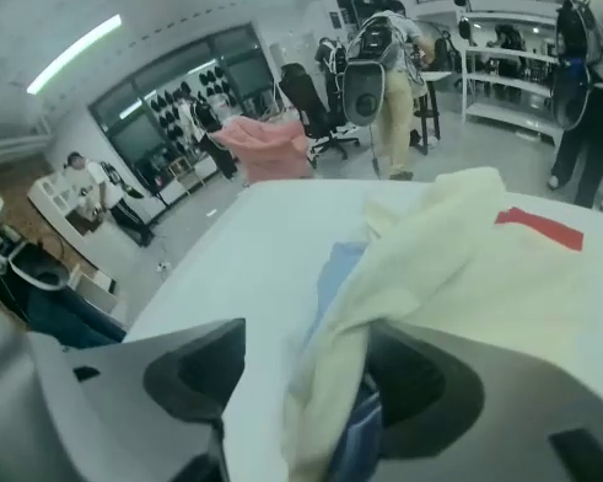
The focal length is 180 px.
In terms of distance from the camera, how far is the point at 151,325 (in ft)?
0.789

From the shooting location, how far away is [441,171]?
1.290 metres

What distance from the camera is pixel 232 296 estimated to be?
0.716 ft

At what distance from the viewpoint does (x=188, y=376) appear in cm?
5.2

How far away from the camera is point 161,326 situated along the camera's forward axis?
231 mm

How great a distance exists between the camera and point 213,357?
6.4 cm

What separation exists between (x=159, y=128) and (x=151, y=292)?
9.660 feet

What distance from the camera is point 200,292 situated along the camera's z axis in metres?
0.247

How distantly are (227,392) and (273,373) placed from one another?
0.285 ft

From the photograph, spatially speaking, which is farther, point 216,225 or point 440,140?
point 440,140

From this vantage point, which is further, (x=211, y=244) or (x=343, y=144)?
(x=343, y=144)

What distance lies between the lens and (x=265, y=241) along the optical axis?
26.4cm

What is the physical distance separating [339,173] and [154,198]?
10.793 ft

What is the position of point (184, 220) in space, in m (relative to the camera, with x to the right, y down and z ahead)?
(-1.750, -0.289, 2.515)

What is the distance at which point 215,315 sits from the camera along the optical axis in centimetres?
21.0

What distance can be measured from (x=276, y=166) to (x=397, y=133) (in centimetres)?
100.5

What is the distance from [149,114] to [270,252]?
414.4 cm

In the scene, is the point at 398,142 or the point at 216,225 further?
the point at 398,142

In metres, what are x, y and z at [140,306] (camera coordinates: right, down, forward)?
(-1.728, 0.724, 1.588)

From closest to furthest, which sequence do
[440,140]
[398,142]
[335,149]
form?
[398,142]
[440,140]
[335,149]

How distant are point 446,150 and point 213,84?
13.136 ft

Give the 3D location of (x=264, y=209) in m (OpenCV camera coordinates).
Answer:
(-0.066, -0.056, 0.324)

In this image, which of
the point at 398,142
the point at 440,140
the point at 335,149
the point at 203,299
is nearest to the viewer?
the point at 203,299
